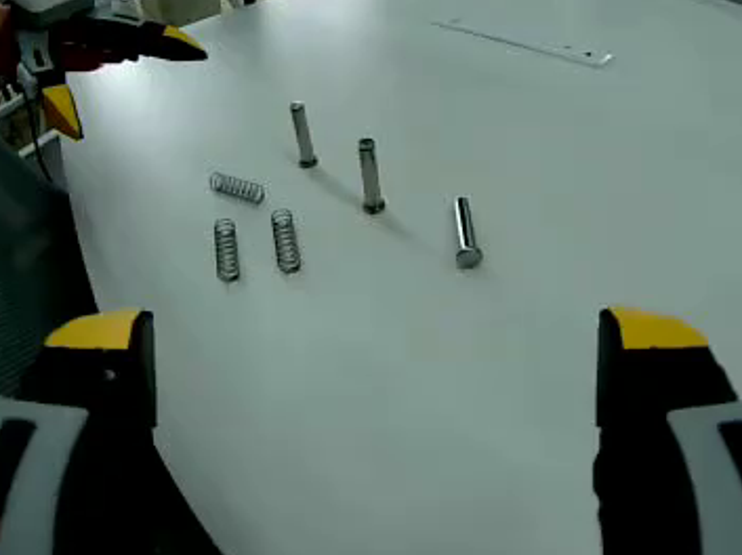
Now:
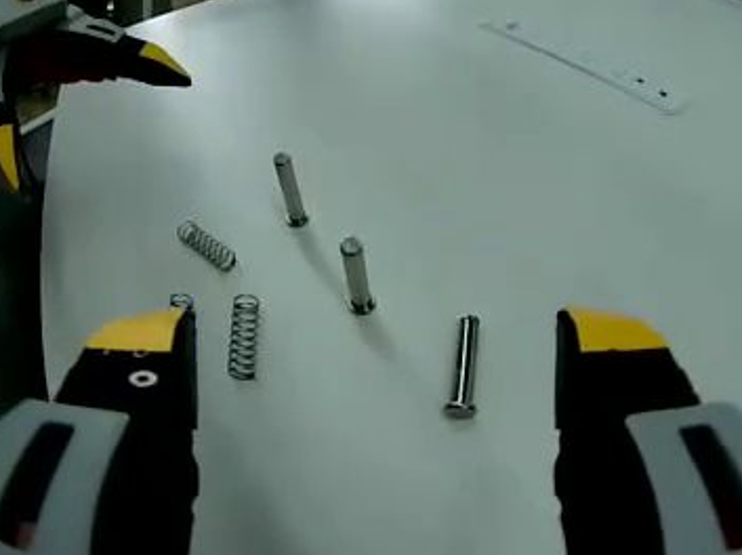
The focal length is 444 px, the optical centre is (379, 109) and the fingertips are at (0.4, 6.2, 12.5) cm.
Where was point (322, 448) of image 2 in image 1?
[365, 308]
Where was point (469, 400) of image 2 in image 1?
[474, 246]
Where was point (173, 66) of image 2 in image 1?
[192, 42]
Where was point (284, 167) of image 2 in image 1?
[298, 112]
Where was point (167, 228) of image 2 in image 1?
[198, 182]
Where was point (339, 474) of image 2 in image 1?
[383, 324]
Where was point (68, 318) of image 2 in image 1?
[114, 272]
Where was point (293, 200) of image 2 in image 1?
[305, 143]
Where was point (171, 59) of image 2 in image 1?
[189, 38]
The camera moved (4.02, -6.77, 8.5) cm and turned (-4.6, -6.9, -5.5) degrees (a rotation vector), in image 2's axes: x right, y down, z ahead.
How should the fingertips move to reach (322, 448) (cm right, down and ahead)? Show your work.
Same point in image 1: (365, 308)
Lens distortion: too large to triangulate
Estimated depth: about 17.0 cm
Right of the camera: about -2.8 cm
Down from the camera: about 16.7 cm
From the fingertips = (right, down, depth) - fingertips = (-2.8, 16.7, 17.0) - (0.4, 6.2, 12.5) = (-3.2, 10.5, 4.5) cm
Would closing now pinch that exact spot? no
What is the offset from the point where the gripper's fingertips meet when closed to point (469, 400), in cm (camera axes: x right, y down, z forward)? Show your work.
Same point in image 1: (474, 246)
Lens distortion: too large to triangulate
Estimated depth: about 18.1 cm
Right of the camera: about 4.4 cm
Down from the camera: about 14.3 cm
From the fingertips = (right, down, depth) - fingertips = (4.4, 14.3, 18.1) - (0.4, 6.2, 12.5) = (4.0, 8.1, 5.6) cm
Would closing now pinch that exact spot? no
